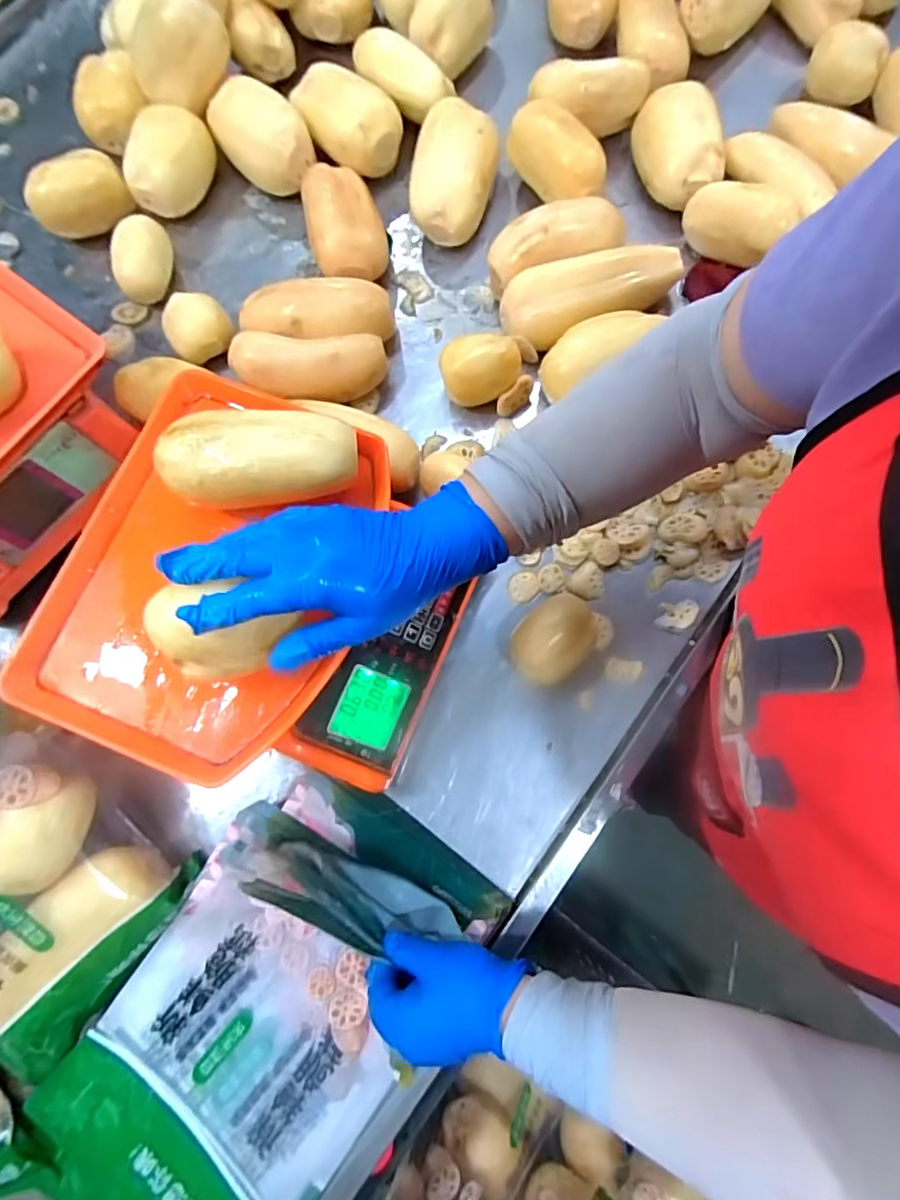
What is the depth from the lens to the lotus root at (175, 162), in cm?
61.7
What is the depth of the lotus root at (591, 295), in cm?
57.8
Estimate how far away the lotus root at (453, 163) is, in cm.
60.5
